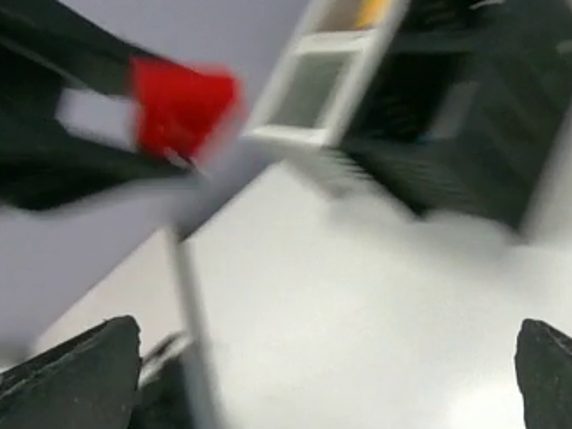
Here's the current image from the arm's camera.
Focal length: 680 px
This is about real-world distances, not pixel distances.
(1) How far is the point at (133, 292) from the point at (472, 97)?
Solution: 527 mm
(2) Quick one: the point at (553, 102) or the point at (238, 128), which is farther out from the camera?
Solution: The point at (238, 128)
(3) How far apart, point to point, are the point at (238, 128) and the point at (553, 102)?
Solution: 379 mm
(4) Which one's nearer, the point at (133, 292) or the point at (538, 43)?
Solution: The point at (538, 43)
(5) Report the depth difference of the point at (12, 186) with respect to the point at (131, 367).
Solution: 120 mm
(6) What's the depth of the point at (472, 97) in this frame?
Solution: 440 mm
